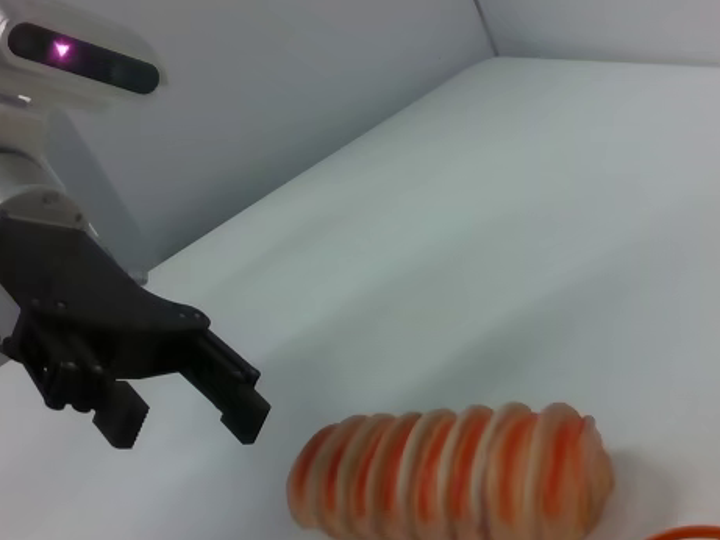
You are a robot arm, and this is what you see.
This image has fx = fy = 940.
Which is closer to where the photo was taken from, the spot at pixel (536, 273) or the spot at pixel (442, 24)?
the spot at pixel (536, 273)
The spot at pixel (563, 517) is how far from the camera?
about 0.353 metres
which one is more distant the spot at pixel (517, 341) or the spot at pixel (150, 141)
the spot at pixel (150, 141)
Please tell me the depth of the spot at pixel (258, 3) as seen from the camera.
about 0.925 metres
